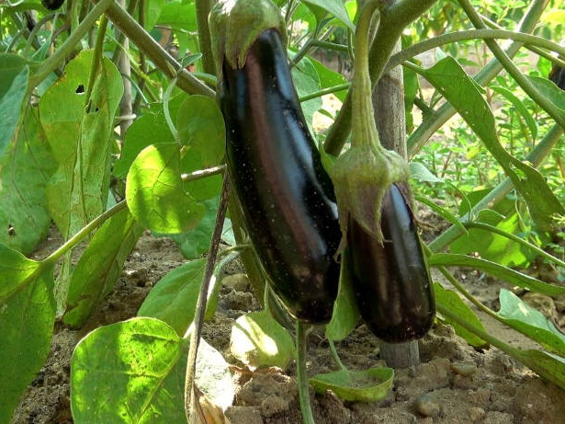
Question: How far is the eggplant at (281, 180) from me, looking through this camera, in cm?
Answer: Approximately 63.2 cm

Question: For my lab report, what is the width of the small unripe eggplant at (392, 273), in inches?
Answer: Approximately 1.7 in

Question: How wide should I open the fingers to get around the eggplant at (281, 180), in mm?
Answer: Approximately 50 mm

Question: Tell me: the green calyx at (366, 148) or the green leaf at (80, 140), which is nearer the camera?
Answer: The green calyx

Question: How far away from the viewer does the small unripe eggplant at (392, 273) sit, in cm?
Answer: Approximately 63.8 cm

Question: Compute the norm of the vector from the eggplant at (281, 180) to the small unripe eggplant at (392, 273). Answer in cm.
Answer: Approximately 8.3 cm

